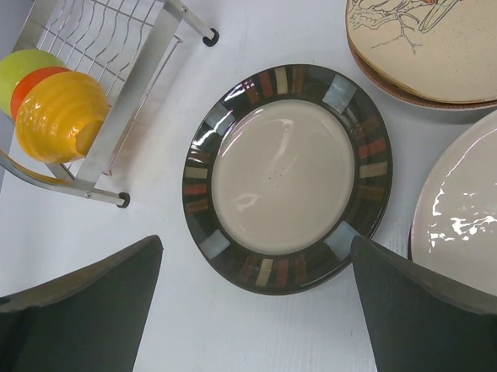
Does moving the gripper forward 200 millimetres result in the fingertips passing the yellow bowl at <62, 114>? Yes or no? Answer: no
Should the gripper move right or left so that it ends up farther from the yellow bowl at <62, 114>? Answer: right
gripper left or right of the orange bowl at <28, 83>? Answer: right
